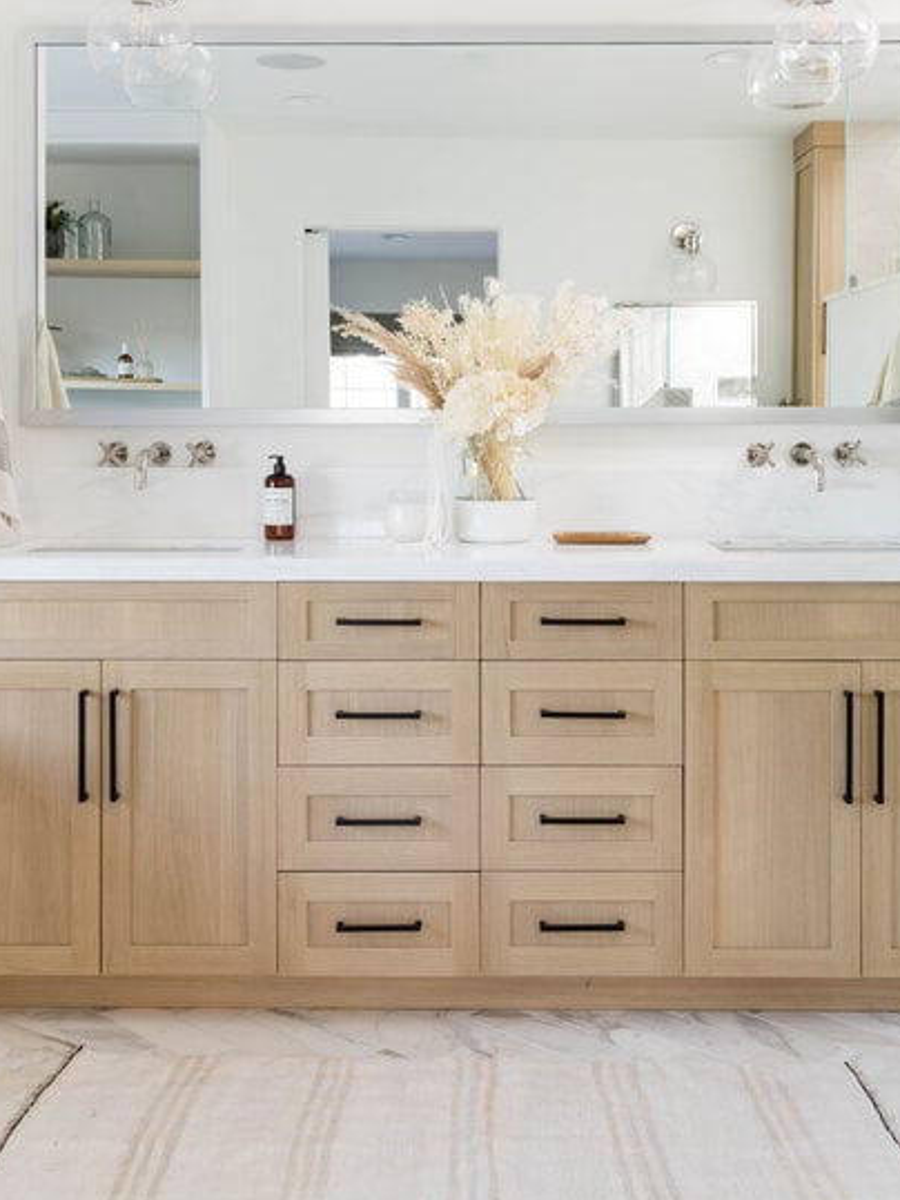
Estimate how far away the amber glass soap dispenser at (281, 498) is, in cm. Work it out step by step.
Endpoints: (279, 453), (279, 542)
Actual size ≈ 19.7 cm
Size in the image = 542 − 453 = 89 px
Focal length ≈ 1380 px
Depth = focal length × actual size / size in the image = 1380 × 19.7 / 89 = 305.5 cm
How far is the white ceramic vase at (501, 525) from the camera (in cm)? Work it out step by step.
Endpoints: (456, 522), (537, 522)
Actual size ≈ 17.2 cm
Size in the image = 537 − 456 = 81 px
Depth = focal length × actual size / size in the image = 1380 × 17.2 / 81 = 293.0 cm
